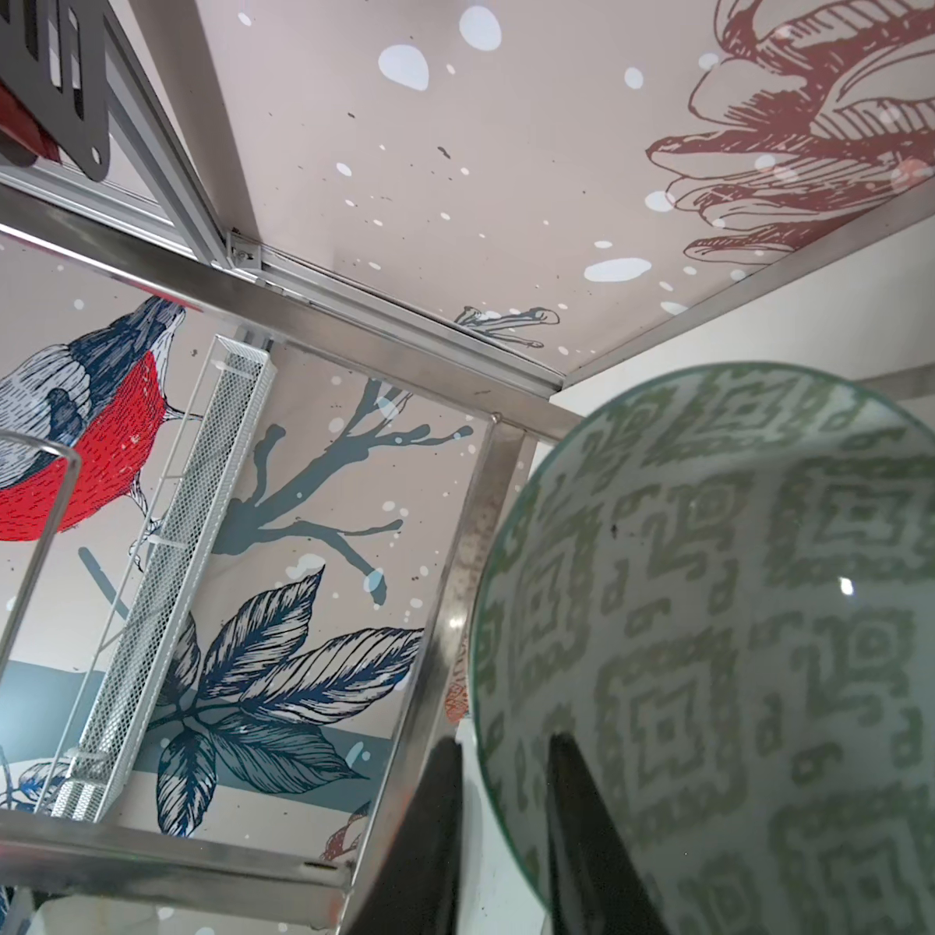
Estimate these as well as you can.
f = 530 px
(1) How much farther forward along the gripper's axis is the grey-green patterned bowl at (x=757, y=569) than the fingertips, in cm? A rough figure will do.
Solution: About 6 cm.
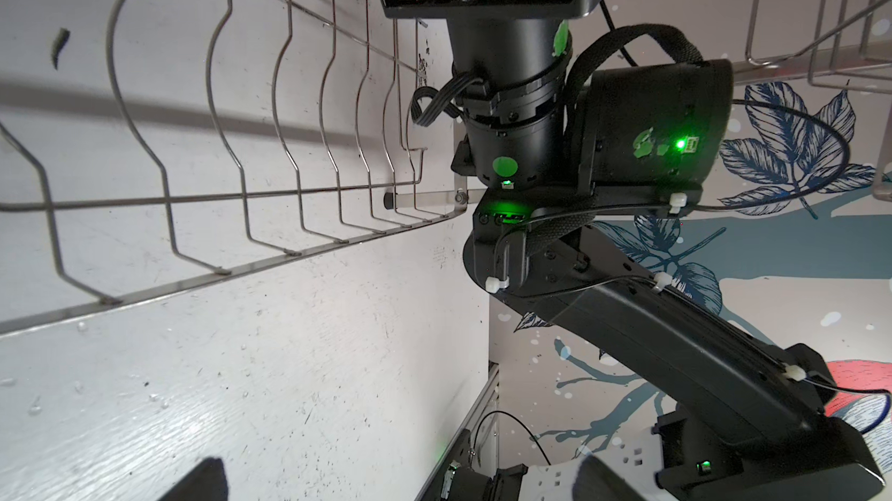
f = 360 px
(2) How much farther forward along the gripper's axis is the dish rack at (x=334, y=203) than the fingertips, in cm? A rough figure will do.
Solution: About 22 cm.
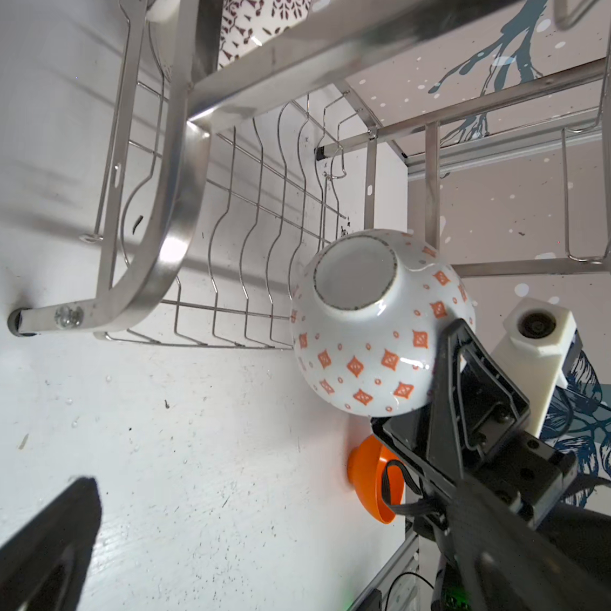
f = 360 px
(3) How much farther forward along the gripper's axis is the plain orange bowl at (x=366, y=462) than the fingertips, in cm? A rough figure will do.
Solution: About 27 cm.
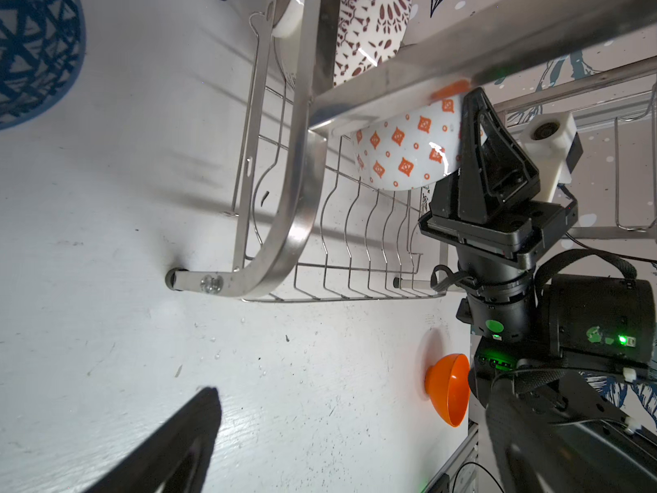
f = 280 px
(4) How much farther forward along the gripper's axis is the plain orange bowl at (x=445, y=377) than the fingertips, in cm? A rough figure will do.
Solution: About 26 cm.
